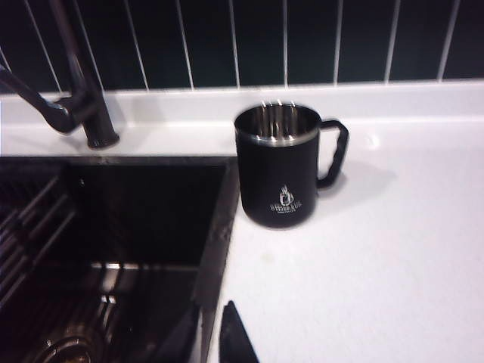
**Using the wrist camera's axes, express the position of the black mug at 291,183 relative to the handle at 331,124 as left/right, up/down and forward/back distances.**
Left: 4 centimetres; down: 6 centimetres; back: 2 centimetres.

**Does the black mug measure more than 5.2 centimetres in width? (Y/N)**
Y.

